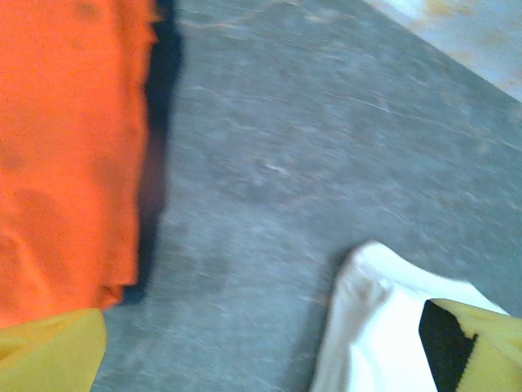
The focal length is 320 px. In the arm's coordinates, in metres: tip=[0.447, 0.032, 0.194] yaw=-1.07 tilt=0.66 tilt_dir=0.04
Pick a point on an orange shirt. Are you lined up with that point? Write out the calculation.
Orange shirt: pixel (65, 146)
Going straight down, the gripper lands at: (193, 266)
Gap right in the picture ≈ -0.078 m
Gap up in the picture ≈ 0.072 m
Picture right, in the arm's axes = (cos(yaw), sin(yaw)) = (cos(-1.07), sin(-1.07)) = (0.480, -0.877)
Picture up, in the arm's axes = (-sin(yaw), cos(yaw)) = (0.877, 0.480)
Move = gap right · picture right + gap up · picture up = -0.078 · (0.480, -0.877) + 0.072 · (0.877, 0.480) = (0.026, 0.103) m
New position = tip + move = (0.447, 0.032) + (0.026, 0.103) = (0.473, 0.135) m
Length of the move = √(0.026² + 0.103²) = 0.106 m
Lined up (within 0.02 m)? 0.106 ≥ 0.02, so no
